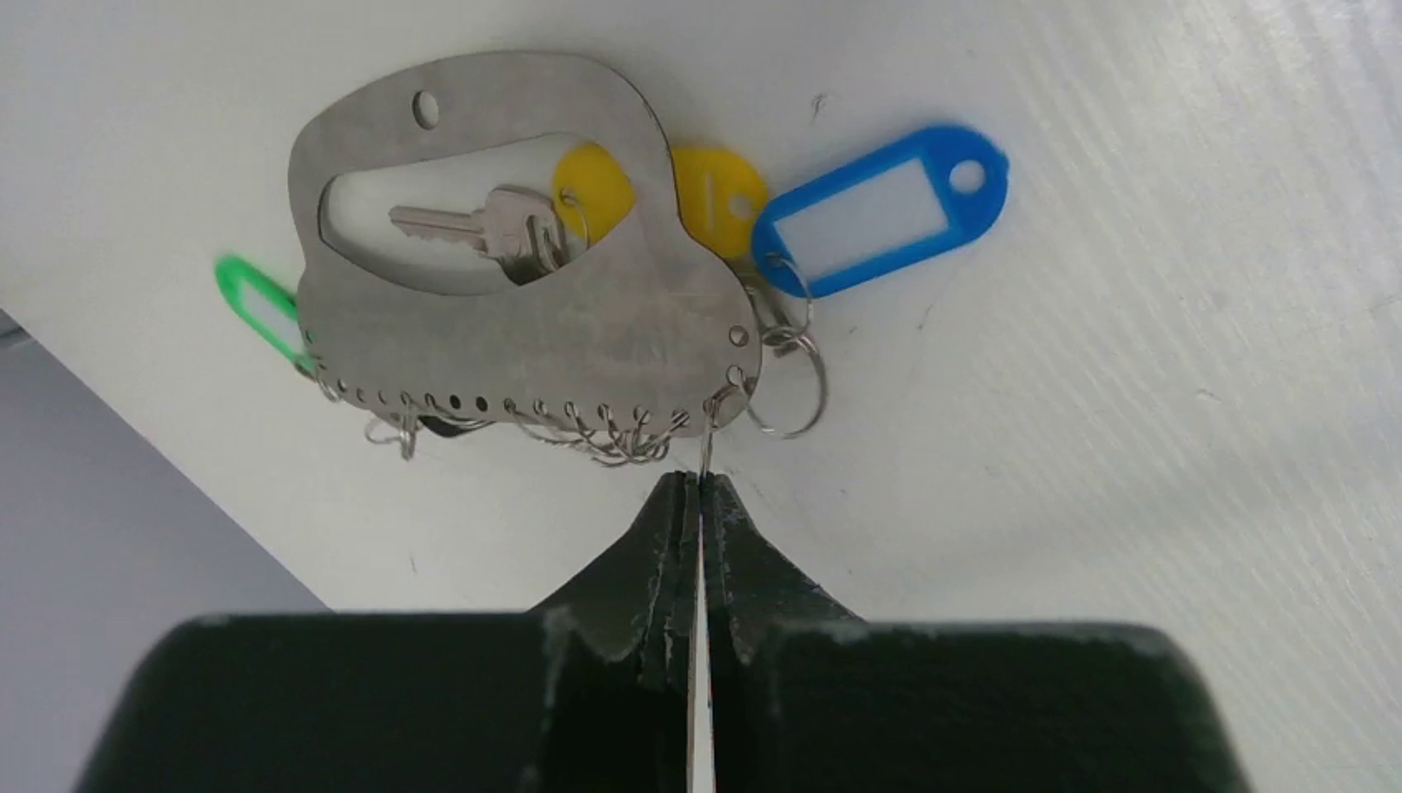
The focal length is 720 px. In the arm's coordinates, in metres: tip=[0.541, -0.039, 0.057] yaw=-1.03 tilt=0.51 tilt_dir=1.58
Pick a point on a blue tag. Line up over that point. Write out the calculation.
Blue tag: at (877, 207)
Where the gripper would land: (768, 401)
Offset right in the picture ~ 0.020 m
Offset up in the picture ~ 0.052 m
Picture right, in the arm's axes = (cos(yaw), sin(yaw)) = (cos(-1.03), sin(-1.03)) = (0.515, -0.857)
Picture up, in the arm's axes = (-sin(yaw), cos(yaw)) = (0.857, 0.515)
Move = offset right * picture right + offset up * picture up = 0.020 * (0.515, -0.857) + 0.052 * (0.857, 0.515) = (0.055, 0.010) m
Target = tip + move = (0.541, -0.039) + (0.055, 0.010) = (0.596, -0.029) m
Distance to move = sqrt(0.055**2 + 0.010**2) = 0.056 m
Already lined up (within 0.02 m)? 0.056 >= 0.02, so no
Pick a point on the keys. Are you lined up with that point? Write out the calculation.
Keys: at (483, 228)
Where the gripper would land: (768, 401)
Offset right in the picture ~ -0.071 m
Offset up in the picture ~ 0.036 m
Picture right, in the arm's axes = (cos(yaw), sin(yaw)) = (cos(-1.03), sin(-1.03)) = (0.515, -0.857)
Picture up, in the arm's axes = (-sin(yaw), cos(yaw)) = (0.857, 0.515)
Move = offset right * picture right + offset up * picture up = -0.071 * (0.515, -0.857) + 0.036 * (0.857, 0.515) = (-0.006, 0.079) m
Target = tip + move = (0.541, -0.039) + (-0.006, 0.079) = (0.535, 0.040) m
Distance to move = sqrt((-0.006)**2 + 0.079**2) = 0.079 m
Lined up (within 0.02 m)? 0.079 >= 0.02, so no
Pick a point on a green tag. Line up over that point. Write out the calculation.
Green tag: at (257, 303)
Where the gripper would land: (768, 401)
Offset right in the picture ~ -0.180 m
Offset up in the picture ~ -0.011 m, after correcting for the viewing angle (in raw pixels, the point is above the landing spot)
Picture right, in the arm's axes = (cos(yaw), sin(yaw)) = (cos(-1.03), sin(-1.03)) = (0.515, -0.857)
Picture up, in the arm's axes = (-sin(yaw), cos(yaw)) = (0.857, 0.515)
Move = offset right * picture right + offset up * picture up = -0.180 * (0.515, -0.857) + (-0.011) * (0.857, 0.515) = (-0.102, 0.149) m
Target = tip + move = (0.541, -0.039) + (-0.102, 0.149) = (0.439, 0.110) m
Distance to move = sqrt((-0.102)**2 + 0.149**2) = 0.181 m
Already lined up (within 0.02 m)? 0.181 >= 0.02, so no
